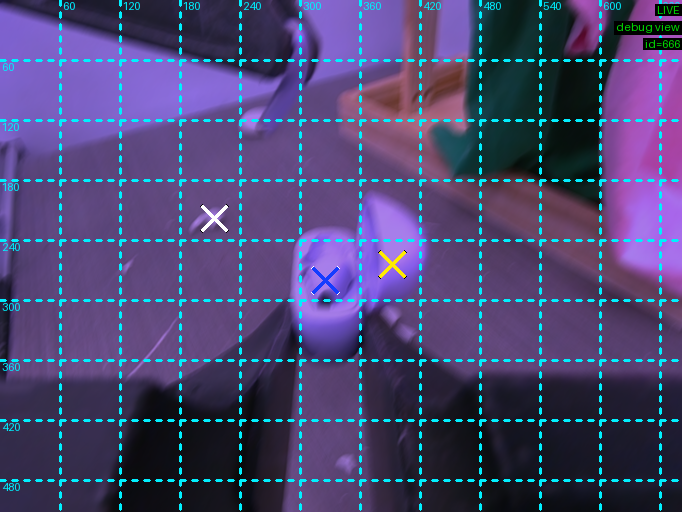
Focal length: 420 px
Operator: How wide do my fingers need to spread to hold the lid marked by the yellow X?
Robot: 2.0 cm.
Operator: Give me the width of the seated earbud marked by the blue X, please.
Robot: 1.3 cm.
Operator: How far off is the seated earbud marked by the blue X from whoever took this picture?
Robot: 11.5 cm.
